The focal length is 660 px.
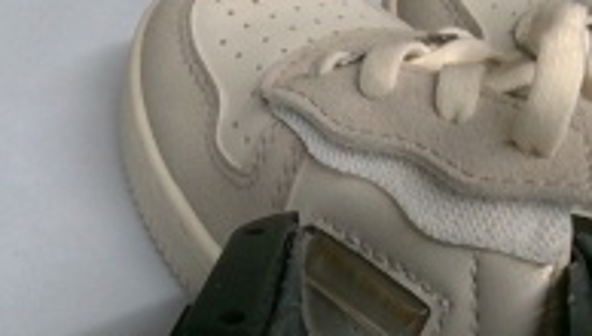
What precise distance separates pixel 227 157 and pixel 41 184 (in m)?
0.055

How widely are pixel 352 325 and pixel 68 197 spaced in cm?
7.7

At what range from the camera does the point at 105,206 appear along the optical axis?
147 mm

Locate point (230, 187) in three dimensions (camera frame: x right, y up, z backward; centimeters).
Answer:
(-1.0, -0.3, -11.1)

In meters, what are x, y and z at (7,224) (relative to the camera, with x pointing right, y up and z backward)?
(-0.057, -0.012, -0.138)

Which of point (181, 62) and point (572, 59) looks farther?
point (181, 62)

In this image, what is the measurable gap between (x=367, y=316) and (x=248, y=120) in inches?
1.47

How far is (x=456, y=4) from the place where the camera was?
171 millimetres

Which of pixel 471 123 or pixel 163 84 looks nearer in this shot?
pixel 471 123

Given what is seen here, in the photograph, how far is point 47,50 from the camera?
0.560ft

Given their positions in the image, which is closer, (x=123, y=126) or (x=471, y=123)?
(x=471, y=123)

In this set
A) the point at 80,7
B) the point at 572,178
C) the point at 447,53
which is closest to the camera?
the point at 572,178

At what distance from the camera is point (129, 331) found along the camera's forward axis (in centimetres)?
13.1

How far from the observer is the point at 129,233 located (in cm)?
14.5

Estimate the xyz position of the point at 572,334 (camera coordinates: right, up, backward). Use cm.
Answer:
(3.4, -2.0, -7.7)

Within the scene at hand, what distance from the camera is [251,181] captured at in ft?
0.350

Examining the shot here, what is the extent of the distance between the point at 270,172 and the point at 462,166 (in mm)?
30

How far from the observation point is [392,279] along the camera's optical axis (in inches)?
3.59

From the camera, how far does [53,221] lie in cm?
14.2

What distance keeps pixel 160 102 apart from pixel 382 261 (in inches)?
2.16

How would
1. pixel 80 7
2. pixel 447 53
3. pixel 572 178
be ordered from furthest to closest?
pixel 80 7 → pixel 447 53 → pixel 572 178

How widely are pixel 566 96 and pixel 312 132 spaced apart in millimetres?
37

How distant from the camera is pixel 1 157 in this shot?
0.485ft
